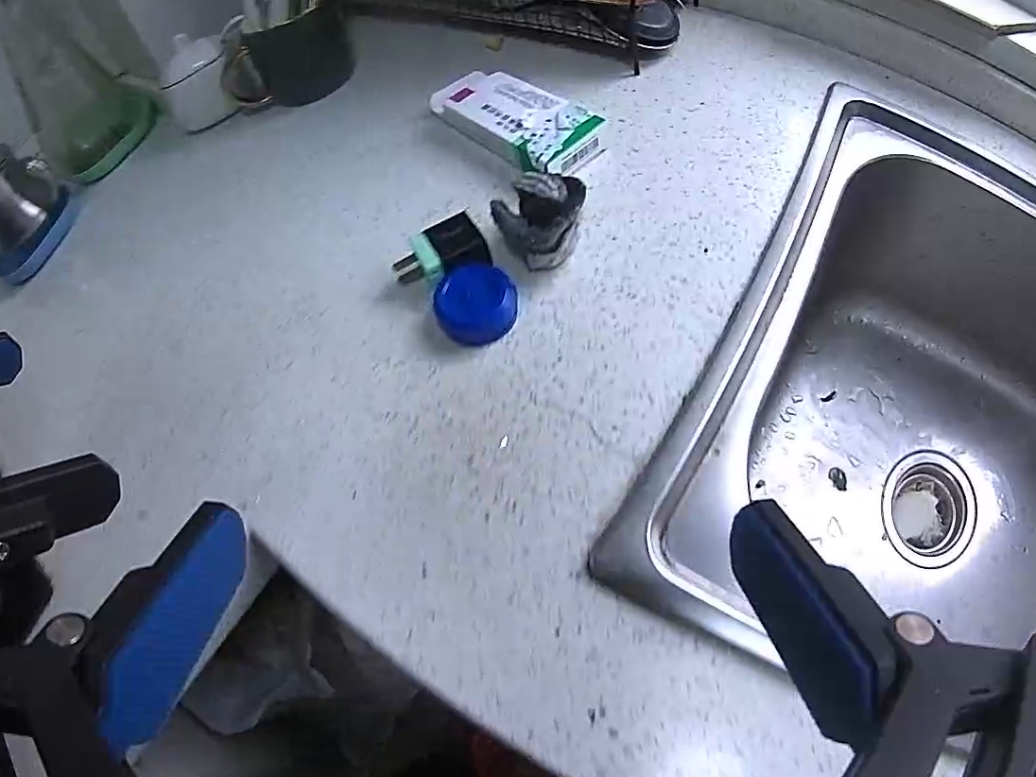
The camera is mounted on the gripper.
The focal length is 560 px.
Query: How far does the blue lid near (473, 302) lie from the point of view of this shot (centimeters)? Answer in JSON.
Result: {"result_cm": 29.5}
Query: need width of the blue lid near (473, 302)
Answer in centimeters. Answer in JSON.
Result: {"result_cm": 4.4}
